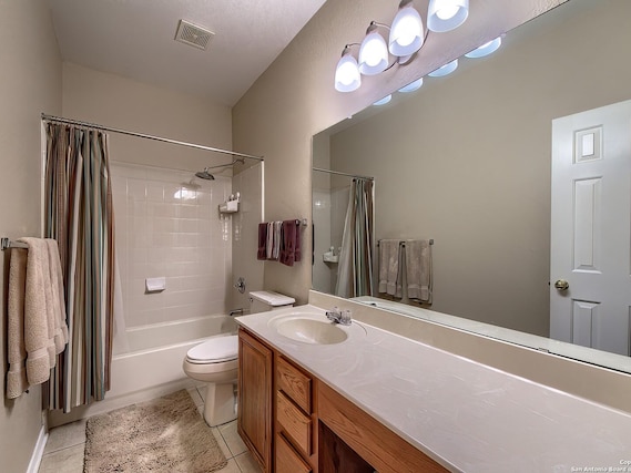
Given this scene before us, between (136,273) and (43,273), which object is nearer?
(43,273)

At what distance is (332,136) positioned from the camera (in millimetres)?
1685

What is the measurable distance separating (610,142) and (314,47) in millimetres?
1709

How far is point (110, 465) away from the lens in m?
1.43

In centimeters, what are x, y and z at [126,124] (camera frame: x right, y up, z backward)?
(-178, 106, -250)

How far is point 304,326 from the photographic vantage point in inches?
60.4

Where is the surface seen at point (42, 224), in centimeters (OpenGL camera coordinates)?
(-167, 8, -161)

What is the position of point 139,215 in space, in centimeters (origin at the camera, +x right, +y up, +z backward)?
(-170, 20, -256)

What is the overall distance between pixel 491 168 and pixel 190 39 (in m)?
2.26

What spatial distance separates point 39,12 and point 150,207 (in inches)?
58.7

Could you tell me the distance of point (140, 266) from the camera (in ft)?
8.37

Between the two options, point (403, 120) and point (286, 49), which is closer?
point (403, 120)

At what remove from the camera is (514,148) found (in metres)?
0.96

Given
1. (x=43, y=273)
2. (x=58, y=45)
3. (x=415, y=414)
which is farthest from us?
(x=58, y=45)

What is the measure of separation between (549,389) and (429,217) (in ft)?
2.31

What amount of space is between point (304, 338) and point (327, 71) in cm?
166

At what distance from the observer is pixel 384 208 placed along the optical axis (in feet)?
4.59

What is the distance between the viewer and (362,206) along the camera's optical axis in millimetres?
1521

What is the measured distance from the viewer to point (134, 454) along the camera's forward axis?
152 cm

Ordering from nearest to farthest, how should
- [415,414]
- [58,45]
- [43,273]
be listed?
[415,414] → [43,273] → [58,45]

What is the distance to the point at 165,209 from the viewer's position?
2688 millimetres

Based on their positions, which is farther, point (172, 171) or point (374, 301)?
point (172, 171)

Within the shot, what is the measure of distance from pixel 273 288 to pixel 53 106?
212 centimetres
